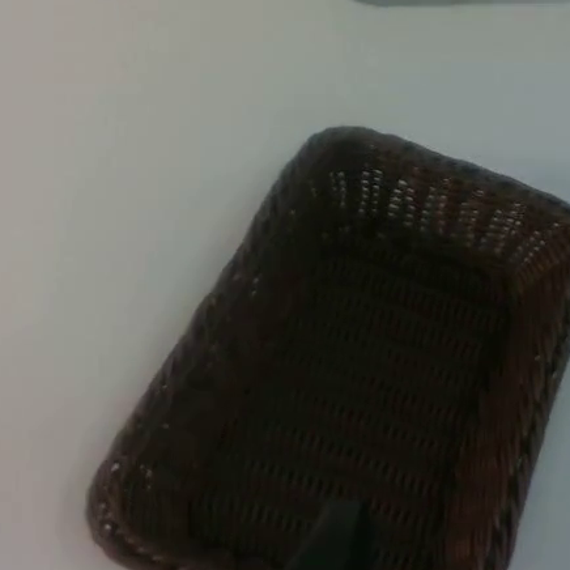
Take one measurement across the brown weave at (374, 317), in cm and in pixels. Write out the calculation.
Real span ≈ 26.0 cm
Edge pixels: (286, 562), (434, 153)
Span in pixels = √((434 − 286)² + (562 − 153)²) = 435 px
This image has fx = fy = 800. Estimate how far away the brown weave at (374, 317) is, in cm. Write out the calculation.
Depth = focal length × real span / span in pixels = 800 × 26.0 / 435 = 47.8 cm
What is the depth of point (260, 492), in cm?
43.8
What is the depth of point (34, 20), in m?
0.60
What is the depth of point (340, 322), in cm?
50.0
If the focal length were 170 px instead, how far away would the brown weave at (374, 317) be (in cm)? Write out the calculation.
Depth = focal length × real span / span in pixels = 170 × 26.0 / 435 = 10.2 cm
